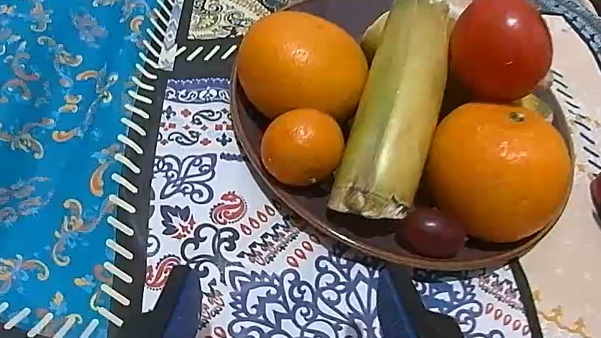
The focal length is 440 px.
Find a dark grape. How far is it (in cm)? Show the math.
Pixel: (431, 233)
Opposite edges: (422, 255), (443, 213)
Size in the image = √((443 - 422)² + (255 - 213)²) = 47 px
True size ≈ 1.9 cm
Distance = focal length · true size / size in the image = 440 · 1.9 / 47 = 17.8 cm
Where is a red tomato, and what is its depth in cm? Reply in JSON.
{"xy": [498, 43], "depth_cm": 16.2}
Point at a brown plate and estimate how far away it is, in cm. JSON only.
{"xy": [352, 11], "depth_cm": 27.0}
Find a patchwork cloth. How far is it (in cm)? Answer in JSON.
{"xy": [9, 146], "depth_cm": 18.3}
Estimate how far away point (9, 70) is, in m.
0.207
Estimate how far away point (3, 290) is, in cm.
14.9
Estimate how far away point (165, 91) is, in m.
0.221
